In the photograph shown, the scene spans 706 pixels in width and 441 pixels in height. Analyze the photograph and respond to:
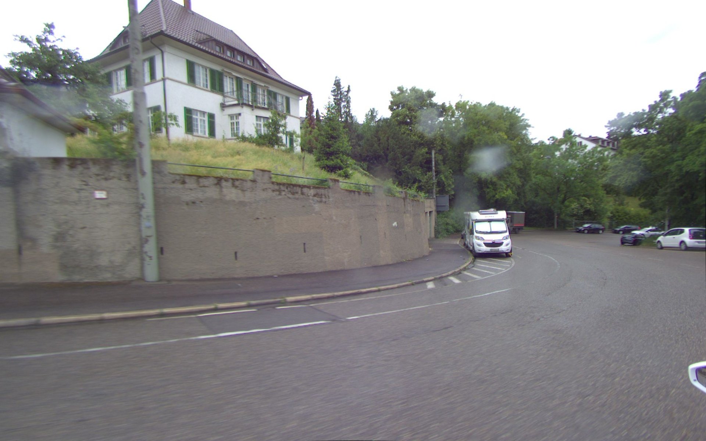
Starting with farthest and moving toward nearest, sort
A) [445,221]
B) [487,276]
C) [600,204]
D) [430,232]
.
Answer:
[600,204] > [445,221] > [430,232] > [487,276]

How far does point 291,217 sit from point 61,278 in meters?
6.15

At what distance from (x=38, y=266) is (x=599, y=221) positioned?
75.6 metres

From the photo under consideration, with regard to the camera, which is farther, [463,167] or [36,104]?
[463,167]

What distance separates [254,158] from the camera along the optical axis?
15.2m

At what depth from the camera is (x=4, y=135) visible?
8037 mm

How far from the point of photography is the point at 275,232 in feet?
38.5

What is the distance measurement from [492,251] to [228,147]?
51.6ft

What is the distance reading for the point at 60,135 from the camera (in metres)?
11.1

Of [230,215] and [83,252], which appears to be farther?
[230,215]

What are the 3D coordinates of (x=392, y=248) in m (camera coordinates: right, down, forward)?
(1.72, 1.14, 16.68)

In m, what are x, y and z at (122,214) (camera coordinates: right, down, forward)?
(-5.98, -0.21, 9.28)

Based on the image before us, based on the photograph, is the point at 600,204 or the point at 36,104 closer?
the point at 36,104

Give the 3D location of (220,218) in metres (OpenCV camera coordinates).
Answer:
(-3.97, -0.13, 10.63)

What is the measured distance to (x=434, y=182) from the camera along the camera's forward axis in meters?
45.0

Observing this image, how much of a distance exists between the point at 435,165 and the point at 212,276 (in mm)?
38690

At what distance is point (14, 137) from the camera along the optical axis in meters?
8.40

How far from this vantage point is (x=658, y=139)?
29.2m

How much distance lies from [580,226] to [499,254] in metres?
49.2

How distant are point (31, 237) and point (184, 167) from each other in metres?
3.96

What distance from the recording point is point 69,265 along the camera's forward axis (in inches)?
343

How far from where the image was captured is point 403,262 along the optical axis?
1516 cm

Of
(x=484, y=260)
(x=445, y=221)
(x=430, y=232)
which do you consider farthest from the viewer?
(x=445, y=221)
